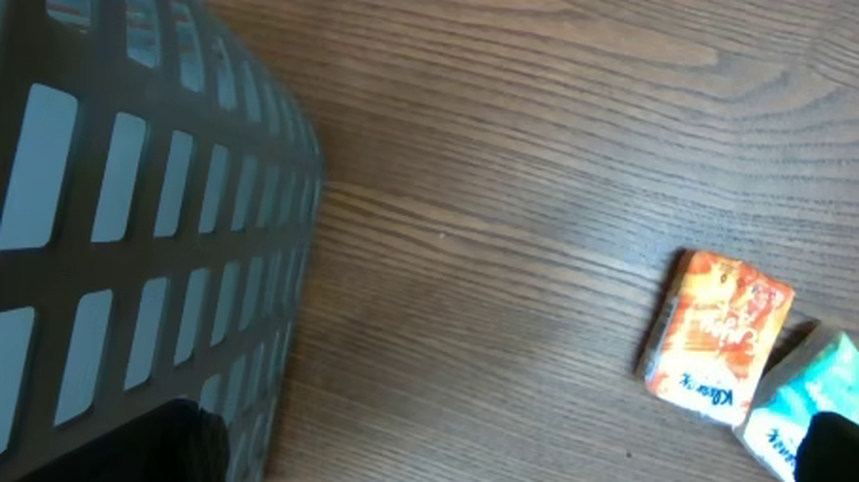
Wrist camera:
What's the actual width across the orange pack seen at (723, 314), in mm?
about 56 mm
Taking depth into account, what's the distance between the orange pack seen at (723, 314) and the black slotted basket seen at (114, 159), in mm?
about 267 mm
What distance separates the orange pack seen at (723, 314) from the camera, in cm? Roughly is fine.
about 30 cm
